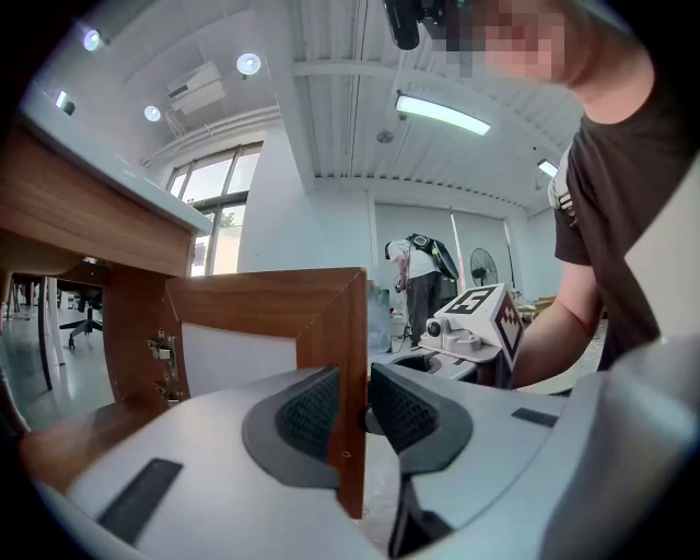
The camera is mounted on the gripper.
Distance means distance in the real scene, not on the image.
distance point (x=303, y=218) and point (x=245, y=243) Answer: ~1.12 m
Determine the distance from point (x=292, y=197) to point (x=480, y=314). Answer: ~3.29 m
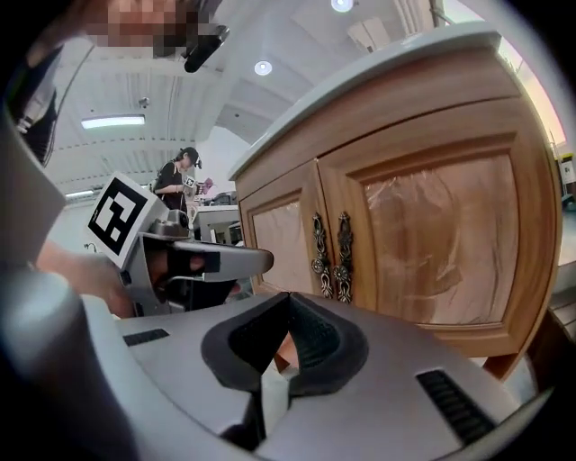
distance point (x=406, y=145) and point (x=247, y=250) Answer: ~0.19 m
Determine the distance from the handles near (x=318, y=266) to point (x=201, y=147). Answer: ~3.59 m
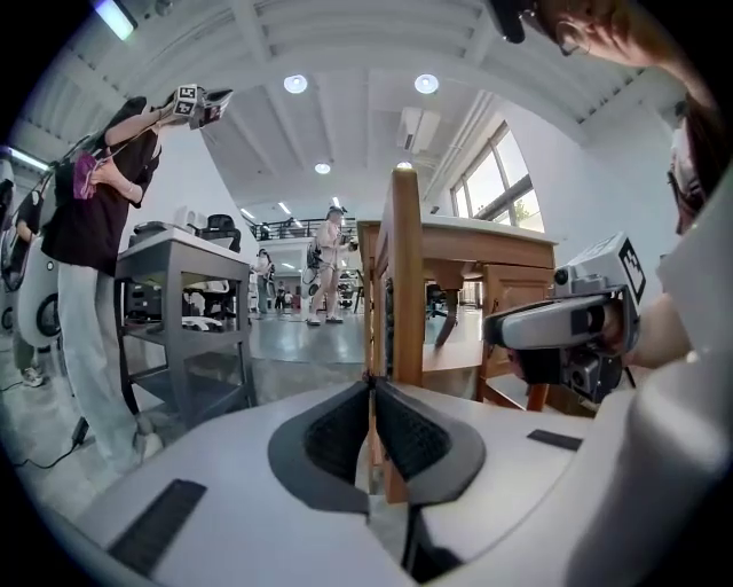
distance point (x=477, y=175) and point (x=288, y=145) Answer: ~6.69 m
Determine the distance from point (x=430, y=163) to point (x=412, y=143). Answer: ~1.04 m
